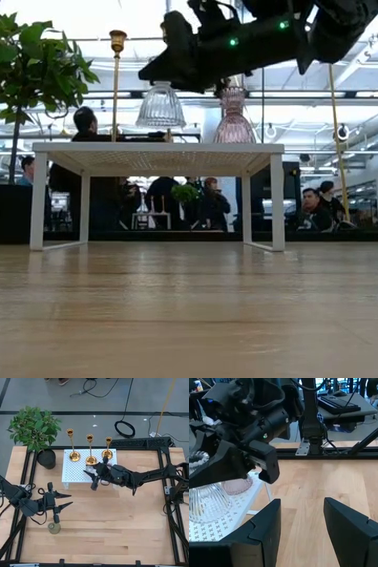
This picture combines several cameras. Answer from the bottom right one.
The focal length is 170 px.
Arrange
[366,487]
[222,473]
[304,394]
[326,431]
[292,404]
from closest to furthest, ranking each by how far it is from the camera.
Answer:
[222,473], [292,404], [366,487], [304,394], [326,431]

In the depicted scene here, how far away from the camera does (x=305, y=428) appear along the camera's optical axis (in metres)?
0.646

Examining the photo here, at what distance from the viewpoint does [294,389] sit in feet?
0.991

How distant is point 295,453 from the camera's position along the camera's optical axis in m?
0.726

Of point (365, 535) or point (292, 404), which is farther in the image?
point (292, 404)

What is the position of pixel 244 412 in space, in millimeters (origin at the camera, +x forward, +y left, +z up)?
(231, 53, 81)

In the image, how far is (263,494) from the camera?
1.818 ft

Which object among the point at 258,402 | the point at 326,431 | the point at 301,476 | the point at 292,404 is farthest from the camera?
the point at 326,431

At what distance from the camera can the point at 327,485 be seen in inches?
21.53

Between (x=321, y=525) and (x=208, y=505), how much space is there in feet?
0.892

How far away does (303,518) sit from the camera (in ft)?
1.454

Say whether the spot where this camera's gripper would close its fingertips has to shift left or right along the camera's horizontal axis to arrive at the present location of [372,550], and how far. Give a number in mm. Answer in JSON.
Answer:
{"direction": "right", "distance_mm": 18}

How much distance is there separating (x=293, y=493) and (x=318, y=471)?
0.146 metres

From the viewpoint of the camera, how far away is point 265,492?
56.0 centimetres

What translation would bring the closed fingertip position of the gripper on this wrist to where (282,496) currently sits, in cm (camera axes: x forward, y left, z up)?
(42.3, 1.5, -5.6)

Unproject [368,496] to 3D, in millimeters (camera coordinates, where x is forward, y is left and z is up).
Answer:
(474, -239, -69)

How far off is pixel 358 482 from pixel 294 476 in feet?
0.709

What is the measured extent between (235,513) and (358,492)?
363 mm

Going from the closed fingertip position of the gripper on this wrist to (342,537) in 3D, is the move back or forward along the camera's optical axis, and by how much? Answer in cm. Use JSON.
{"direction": "back", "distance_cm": 3.1}

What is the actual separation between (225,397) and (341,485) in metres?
0.431

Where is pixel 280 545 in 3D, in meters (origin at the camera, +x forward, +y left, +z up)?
(0.387, 0.006, -0.168)

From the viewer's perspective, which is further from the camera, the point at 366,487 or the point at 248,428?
the point at 366,487

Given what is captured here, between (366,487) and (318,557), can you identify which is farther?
(366,487)

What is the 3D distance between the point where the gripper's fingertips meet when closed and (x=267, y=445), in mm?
114

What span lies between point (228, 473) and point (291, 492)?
0.333 m

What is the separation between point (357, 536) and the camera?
2.51 inches

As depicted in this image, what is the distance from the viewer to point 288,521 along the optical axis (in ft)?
1.463
